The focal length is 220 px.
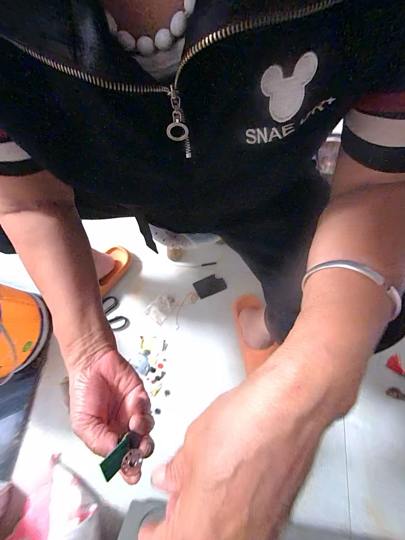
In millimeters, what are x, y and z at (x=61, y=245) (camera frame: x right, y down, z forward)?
(-170, -30, 265)

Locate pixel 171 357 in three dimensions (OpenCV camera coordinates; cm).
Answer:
(-8.3, 23.5, 59.2)

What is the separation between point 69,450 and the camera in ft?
1.770

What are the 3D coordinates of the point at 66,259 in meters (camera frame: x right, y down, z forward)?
(-0.165, -0.012, 0.267)

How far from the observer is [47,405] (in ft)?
1.842

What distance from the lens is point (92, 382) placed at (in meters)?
0.242

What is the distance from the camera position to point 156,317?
606 mm

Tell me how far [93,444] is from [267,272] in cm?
29.0

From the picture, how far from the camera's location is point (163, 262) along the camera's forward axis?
25.53 inches

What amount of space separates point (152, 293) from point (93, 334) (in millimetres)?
367

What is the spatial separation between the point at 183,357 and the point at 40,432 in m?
0.391

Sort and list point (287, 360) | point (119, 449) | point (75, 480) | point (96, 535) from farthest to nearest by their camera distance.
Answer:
point (75, 480), point (96, 535), point (119, 449), point (287, 360)

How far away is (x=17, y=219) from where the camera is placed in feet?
0.813

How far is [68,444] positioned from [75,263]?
0.542 m

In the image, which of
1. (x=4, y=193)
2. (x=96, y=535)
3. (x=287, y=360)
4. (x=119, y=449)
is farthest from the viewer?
(x=96, y=535)

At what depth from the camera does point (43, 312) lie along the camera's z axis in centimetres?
58.2

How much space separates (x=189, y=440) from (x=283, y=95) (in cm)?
21.7

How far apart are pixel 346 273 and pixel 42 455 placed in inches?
29.68

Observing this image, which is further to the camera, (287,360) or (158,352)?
(158,352)

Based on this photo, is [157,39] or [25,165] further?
[25,165]

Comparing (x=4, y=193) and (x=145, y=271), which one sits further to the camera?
(x=145, y=271)

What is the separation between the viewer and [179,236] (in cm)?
49.7

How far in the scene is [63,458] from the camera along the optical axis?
0.535 meters
